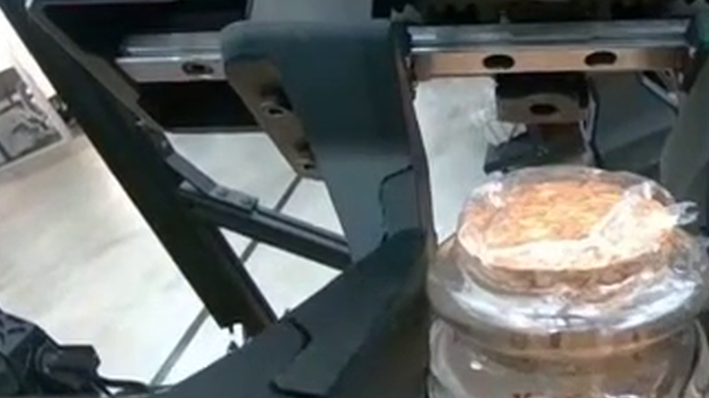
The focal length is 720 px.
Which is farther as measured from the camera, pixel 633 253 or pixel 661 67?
pixel 661 67

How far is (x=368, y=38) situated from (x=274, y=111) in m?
0.028

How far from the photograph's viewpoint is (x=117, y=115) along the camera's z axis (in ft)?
1.841

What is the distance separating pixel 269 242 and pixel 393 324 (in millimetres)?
520

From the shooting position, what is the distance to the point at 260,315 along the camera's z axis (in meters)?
0.641

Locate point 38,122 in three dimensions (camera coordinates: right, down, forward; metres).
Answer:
(-2.059, -0.535, 5.182)

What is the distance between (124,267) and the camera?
4.036 m

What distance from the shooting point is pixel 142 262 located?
3937 mm

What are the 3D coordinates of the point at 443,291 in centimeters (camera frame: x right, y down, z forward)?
(1.2, 1.2, 9.3)

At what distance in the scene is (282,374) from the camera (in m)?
0.066

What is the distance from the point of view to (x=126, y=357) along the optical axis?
3.041 metres

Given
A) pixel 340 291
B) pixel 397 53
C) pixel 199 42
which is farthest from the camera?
pixel 199 42

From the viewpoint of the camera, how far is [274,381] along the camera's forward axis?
6.5 cm

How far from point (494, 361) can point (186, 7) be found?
3.47 inches

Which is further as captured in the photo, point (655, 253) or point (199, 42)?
point (199, 42)

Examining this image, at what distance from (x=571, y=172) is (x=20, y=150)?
5.538m

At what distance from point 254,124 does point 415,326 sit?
0.089 meters

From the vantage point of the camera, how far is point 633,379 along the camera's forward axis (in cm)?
8.4

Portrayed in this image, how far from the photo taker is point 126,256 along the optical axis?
416.3 centimetres

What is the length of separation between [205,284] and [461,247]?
549mm

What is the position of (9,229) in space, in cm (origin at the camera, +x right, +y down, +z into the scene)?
(-228.3, 18.5, 537.7)

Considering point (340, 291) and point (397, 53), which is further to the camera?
point (397, 53)

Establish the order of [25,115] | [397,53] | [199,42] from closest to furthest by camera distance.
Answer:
[397,53] → [199,42] → [25,115]
